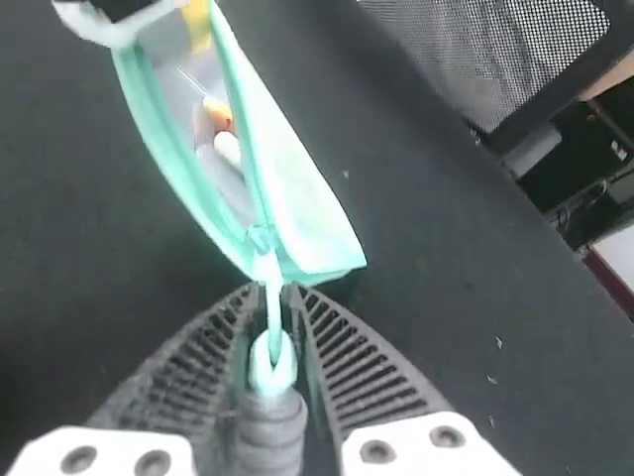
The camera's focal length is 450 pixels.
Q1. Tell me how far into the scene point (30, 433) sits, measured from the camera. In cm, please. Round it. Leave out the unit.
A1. 21

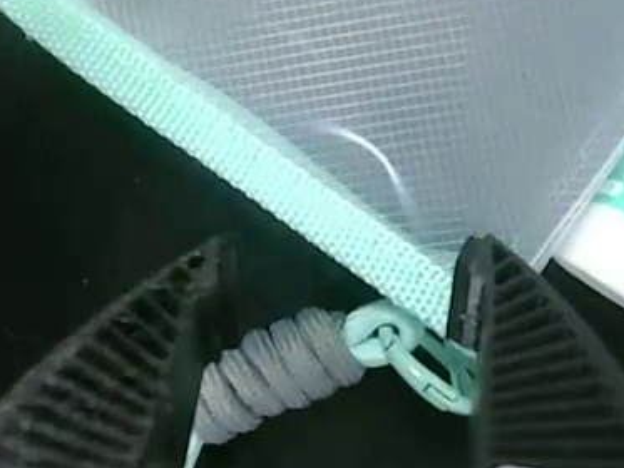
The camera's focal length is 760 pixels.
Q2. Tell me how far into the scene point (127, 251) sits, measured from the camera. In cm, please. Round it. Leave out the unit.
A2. 15

